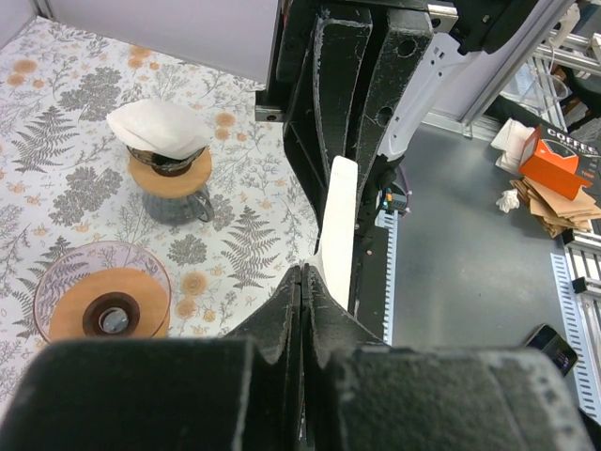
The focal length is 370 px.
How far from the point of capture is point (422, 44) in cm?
15.6

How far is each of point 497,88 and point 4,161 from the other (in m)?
0.977

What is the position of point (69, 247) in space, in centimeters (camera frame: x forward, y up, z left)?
(57.2, -3.3, 37.1)

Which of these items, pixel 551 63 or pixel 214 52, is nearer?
pixel 214 52

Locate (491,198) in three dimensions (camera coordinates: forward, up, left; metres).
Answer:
(0.803, 0.061, -0.407)

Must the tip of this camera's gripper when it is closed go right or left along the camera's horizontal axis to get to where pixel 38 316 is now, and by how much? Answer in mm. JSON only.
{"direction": "left", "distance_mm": 288}

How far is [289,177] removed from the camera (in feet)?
2.379

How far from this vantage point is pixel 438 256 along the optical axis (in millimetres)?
700

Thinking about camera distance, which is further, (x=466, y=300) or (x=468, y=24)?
(x=466, y=300)

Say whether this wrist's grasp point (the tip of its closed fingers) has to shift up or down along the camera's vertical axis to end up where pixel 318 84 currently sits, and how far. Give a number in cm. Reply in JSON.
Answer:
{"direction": "up", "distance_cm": 8.3}

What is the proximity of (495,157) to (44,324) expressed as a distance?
91.7 cm

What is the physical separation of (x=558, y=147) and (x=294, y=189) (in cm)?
58.3

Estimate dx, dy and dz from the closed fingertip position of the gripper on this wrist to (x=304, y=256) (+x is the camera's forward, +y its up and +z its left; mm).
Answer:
(498, -32, 1)

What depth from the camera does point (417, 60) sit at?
0.531 feet

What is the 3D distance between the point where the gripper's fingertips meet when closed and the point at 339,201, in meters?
0.058

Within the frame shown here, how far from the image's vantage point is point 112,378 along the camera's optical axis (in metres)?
0.032

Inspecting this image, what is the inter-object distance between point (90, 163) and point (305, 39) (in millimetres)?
621

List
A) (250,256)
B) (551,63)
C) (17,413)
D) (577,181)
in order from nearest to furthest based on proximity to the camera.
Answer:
1. (17,413)
2. (250,256)
3. (577,181)
4. (551,63)

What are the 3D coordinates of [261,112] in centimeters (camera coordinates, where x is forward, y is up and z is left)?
(21.8, 6.8, 2.7)

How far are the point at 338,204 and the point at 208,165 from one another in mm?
418

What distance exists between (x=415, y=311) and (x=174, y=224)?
441 millimetres

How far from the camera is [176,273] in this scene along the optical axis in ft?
1.925

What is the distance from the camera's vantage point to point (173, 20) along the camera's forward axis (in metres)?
0.808

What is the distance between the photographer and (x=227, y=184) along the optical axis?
68.7 cm

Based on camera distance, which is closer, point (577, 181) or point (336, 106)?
point (336, 106)

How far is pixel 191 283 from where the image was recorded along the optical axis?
584 mm

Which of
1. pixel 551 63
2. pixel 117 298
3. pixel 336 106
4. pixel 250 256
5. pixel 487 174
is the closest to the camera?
pixel 336 106
